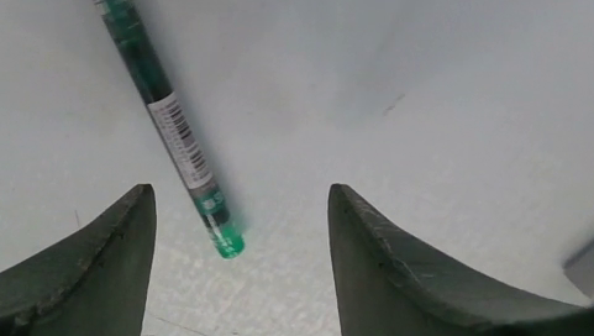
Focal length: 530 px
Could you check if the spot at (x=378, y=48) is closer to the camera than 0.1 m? nope
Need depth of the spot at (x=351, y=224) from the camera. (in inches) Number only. 4.6
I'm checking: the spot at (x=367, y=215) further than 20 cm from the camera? nope
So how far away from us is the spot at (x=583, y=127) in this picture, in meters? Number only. 0.172
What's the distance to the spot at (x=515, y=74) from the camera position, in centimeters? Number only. 16.2
